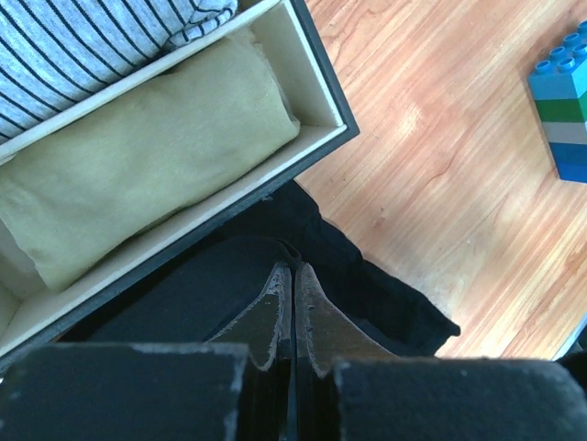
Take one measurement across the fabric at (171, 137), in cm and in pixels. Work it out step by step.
Real size ≈ 11.1 cm
Opposite edges: (15, 237), (272, 74)
Size in the image = √((272 - 15)² + (237 - 74)²) = 304 px
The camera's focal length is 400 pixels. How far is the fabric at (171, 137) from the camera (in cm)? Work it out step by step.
Depth = focal length · real size / size in the image = 400 · 11.1 / 304 = 14.6 cm
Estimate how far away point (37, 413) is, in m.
0.031
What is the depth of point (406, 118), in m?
0.245
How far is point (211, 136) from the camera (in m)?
0.149
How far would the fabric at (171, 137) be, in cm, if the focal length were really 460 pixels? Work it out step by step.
Depth = focal length · real size / size in the image = 460 · 11.1 / 304 = 16.8 cm
